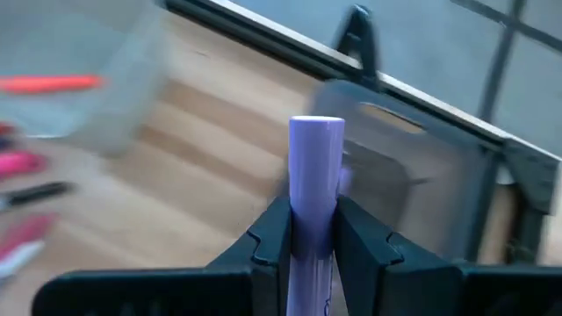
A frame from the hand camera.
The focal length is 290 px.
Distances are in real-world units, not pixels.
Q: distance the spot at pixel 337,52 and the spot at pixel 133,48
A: I get 213mm.
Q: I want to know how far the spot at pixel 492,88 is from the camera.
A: The spot at pixel 492,88 sits about 1290mm away.
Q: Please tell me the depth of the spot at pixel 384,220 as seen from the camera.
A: Maybe 274mm.
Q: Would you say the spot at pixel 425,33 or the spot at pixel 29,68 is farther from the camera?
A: The spot at pixel 425,33, I'd say.
